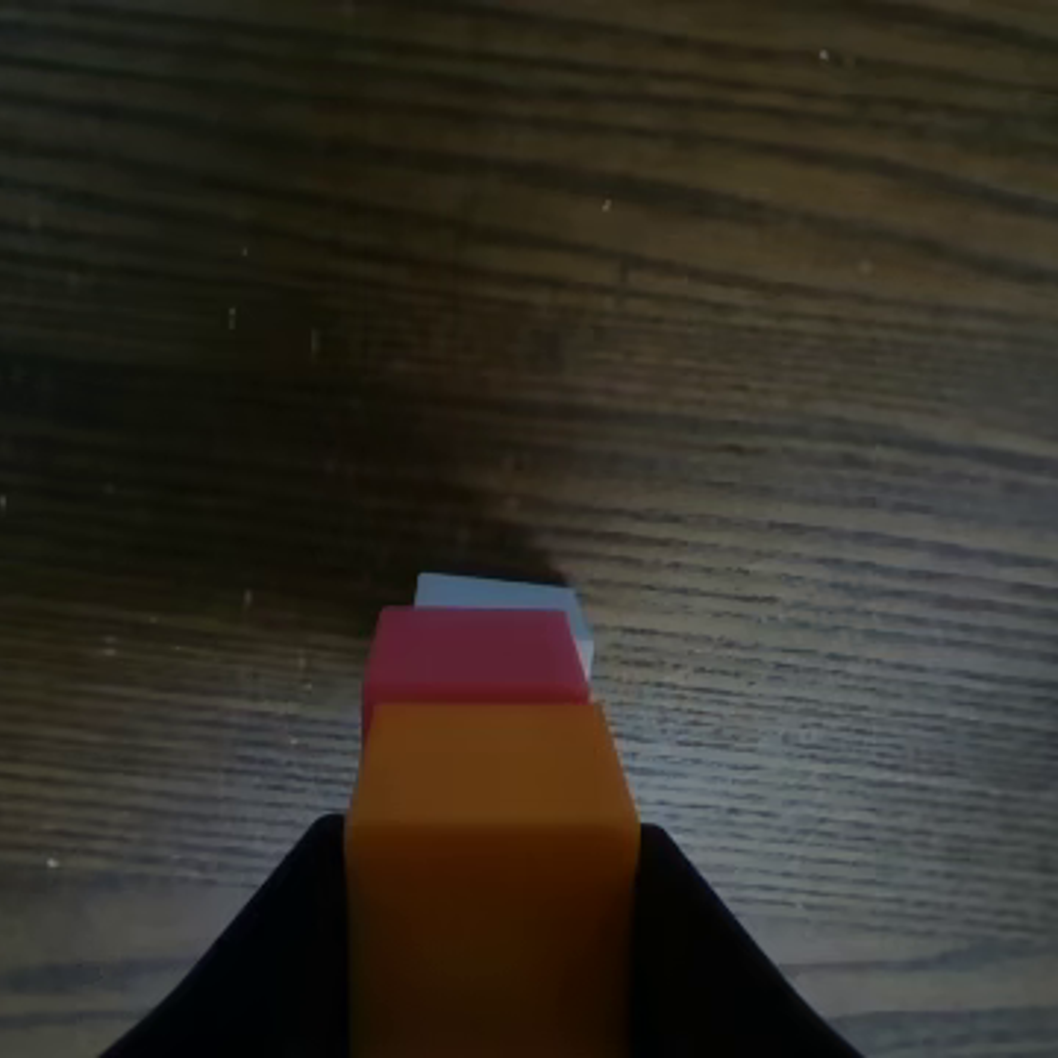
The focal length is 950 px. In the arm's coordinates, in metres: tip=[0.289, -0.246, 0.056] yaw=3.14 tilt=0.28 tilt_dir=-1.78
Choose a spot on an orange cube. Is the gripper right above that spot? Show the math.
Orange cube: at (498, 880)
Where the gripper would land: (483, 881)
Error right in the image ≈ 0.000 m
Error up in the image ≈ 0.008 m
Image right, in the arm's axes = (cos(yaw), sin(yaw)) = (cos(3.14), sin(3.14)) = (-1.000, 0.002)
Image up, in the arm's axes = (-sin(yaw), cos(yaw)) = (-0.002, -1.000)
Move = error right × image right + error up × image up = 0.000 × (-1.000, 0.002) + 0.008 × (-0.002, -1.000) = (0.000, -0.008) m
Goal = tip + move = (0.289, -0.246) + (0.000, -0.008) = (0.289, -0.254) m
Length of the move = √(0.000² + (-0.008)²) = 0.008 m
Lined up (within 0.02 m)? 0.008 < 0.02, so yes
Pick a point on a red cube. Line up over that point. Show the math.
Red cube: at (477, 659)
Where the gripper would land: (483, 881)
Error right in the image ≈ -0.001 m
Error up in the image ≈ 0.017 m
Image right, in the arm's axes = (cos(yaw), sin(yaw)) = (cos(3.14), sin(3.14)) = (-1.000, 0.002)
Image up, in the arm's axes = (-sin(yaw), cos(yaw)) = (-0.002, -1.000)
Move = error right × image right + error up × image up = -0.001 × (-1.000, 0.002) + 0.017 × (-0.002, -1.000) = (0.001, -0.017) m
Goal = tip + move = (0.289, -0.246) + (0.001, -0.017) = (0.290, -0.263) m
Length of the move = √(0.001² + (-0.017)²) = 0.017 m
Lined up to begin with (within 0.02 m)? 0.017 < 0.02, so yes
